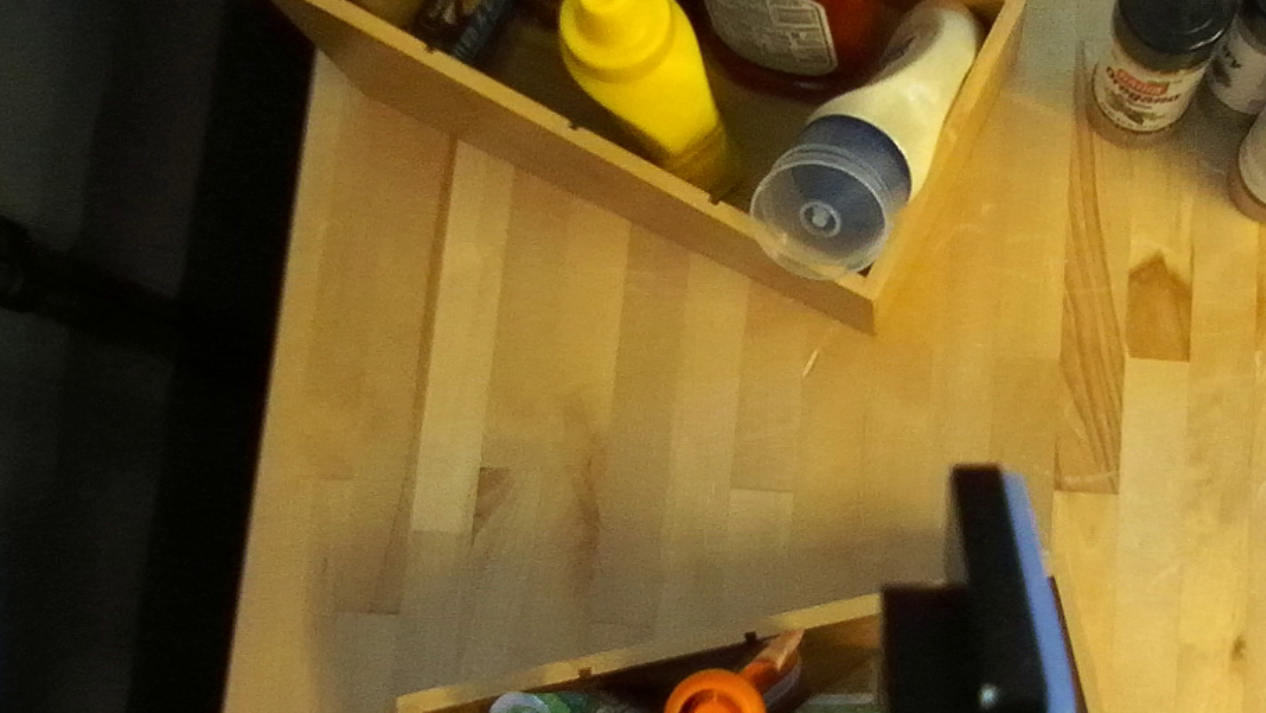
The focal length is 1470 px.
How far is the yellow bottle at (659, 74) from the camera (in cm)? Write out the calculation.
True size ≈ 3.9 cm
Edges: (613, 113), (696, 45)
Size in the image = √((696 − 613)² + (113 − 45)²) = 107 px
Distance from the camera = focal length × true size ÷ size in the image = 1470 × 3.9 ÷ 107 = 53.6 cm
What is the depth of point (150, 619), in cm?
82.5
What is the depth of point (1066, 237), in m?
0.652
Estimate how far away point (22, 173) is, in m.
0.740
